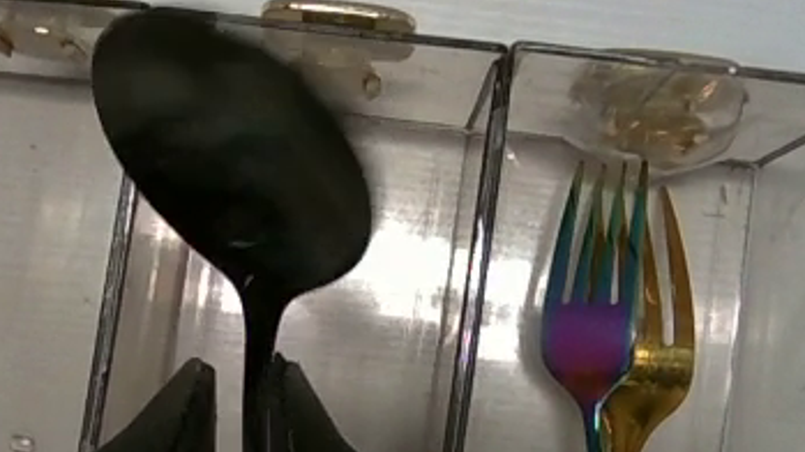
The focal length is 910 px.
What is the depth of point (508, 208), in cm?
25.5
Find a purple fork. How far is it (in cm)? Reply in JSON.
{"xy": [589, 310], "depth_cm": 23.0}
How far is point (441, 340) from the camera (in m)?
0.253
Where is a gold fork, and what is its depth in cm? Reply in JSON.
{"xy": [651, 395], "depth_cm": 22.6}
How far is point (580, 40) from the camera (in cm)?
25.7
